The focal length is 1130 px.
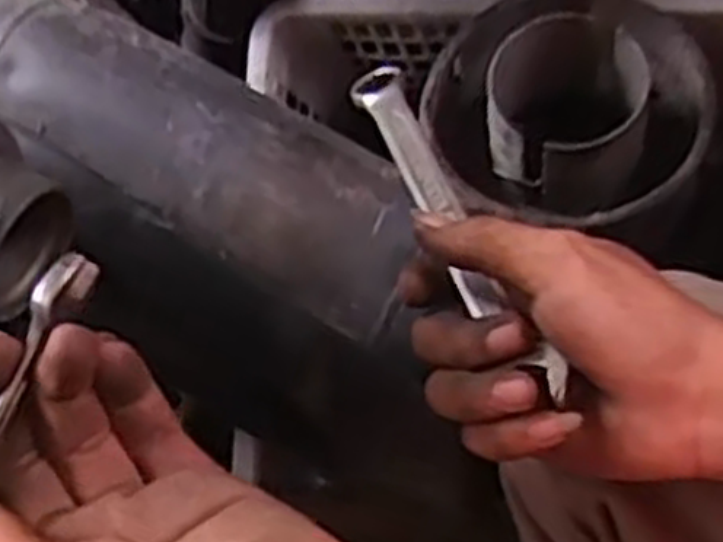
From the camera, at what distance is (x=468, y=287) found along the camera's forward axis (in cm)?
41.7

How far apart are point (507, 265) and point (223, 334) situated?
0.600 feet

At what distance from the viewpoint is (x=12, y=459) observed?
1.016 feet

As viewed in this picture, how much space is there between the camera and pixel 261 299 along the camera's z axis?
508 millimetres

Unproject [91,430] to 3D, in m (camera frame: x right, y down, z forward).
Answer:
(-0.071, 0.043, 0.303)

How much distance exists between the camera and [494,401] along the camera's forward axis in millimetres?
373

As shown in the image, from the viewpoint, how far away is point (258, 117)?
0.568m

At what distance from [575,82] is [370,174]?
0.140m

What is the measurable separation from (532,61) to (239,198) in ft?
0.584

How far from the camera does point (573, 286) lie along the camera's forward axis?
0.364 m

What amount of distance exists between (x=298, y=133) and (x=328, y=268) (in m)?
0.079

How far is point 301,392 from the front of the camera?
51.1 centimetres

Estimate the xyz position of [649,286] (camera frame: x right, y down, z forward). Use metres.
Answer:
(0.094, 0.005, 0.365)

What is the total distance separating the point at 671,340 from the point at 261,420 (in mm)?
229

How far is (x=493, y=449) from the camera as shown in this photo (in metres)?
0.380

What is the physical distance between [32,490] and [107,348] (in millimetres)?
48

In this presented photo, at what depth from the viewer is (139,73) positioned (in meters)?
0.578

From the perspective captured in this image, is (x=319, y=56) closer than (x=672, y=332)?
No

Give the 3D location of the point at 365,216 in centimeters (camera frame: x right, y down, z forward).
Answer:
(0.3, -2.4, 53.2)
